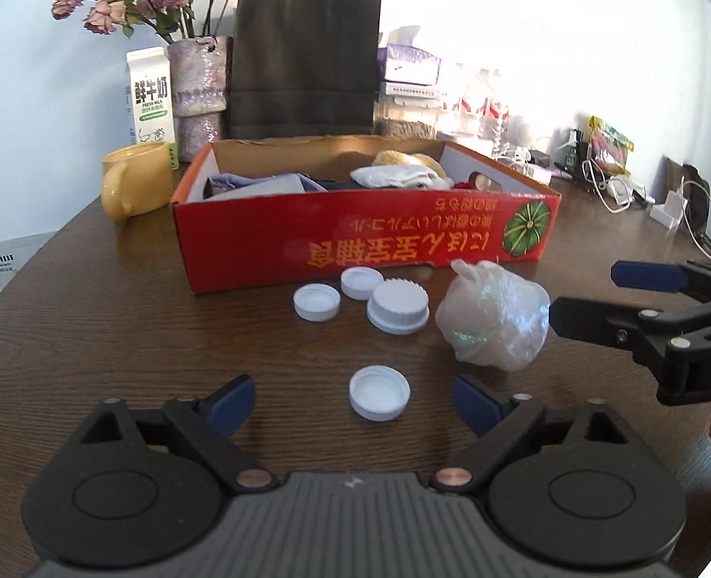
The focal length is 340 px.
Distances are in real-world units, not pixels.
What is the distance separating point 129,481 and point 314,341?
6.17 inches

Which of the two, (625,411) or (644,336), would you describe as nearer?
(644,336)

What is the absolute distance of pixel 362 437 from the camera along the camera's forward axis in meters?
0.15

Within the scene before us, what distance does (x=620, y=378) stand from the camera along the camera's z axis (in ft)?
0.60

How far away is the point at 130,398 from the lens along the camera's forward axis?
0.499ft

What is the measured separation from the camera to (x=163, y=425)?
8.0cm

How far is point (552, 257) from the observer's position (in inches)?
12.71

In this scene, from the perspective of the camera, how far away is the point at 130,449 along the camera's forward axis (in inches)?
2.28

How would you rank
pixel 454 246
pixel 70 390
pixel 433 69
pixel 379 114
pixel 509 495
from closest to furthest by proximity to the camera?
1. pixel 509 495
2. pixel 70 390
3. pixel 454 246
4. pixel 433 69
5. pixel 379 114

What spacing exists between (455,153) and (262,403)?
1.339 ft

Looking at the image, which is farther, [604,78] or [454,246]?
[604,78]

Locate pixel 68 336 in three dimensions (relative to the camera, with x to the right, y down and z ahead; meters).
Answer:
(-0.210, 0.034, 0.181)

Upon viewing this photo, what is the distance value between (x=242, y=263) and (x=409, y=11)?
2.172 ft

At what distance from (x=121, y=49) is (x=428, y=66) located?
64.8 cm

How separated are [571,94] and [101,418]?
1.02 meters

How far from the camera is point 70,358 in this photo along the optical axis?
0.17 m

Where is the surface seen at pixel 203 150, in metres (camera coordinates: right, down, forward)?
(-0.165, -0.151, 0.321)

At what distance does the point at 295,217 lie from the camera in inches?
8.45

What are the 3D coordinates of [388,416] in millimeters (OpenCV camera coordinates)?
(16, 62, 156)

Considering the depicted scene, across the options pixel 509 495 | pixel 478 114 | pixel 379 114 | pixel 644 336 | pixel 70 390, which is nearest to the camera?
pixel 509 495

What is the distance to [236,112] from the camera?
520 mm

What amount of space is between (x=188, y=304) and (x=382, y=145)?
1.077 ft

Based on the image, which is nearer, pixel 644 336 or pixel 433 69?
pixel 644 336
